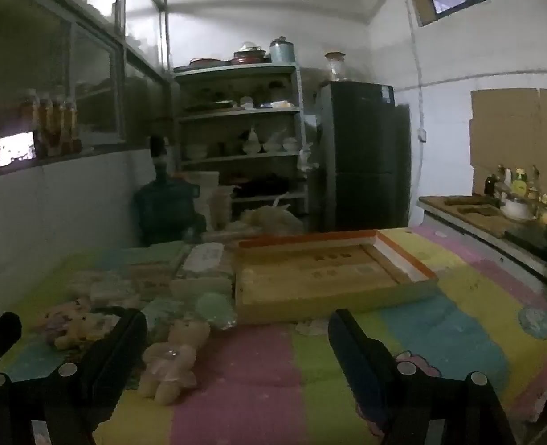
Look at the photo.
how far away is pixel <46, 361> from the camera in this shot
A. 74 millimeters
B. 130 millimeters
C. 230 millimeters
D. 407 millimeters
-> C
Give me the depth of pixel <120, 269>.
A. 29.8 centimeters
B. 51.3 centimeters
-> B
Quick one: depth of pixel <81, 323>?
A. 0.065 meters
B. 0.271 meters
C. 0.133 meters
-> B
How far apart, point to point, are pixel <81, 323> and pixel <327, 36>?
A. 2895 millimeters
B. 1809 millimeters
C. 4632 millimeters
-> A
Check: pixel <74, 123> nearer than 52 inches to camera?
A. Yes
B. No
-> A
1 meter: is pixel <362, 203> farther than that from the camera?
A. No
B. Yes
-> B
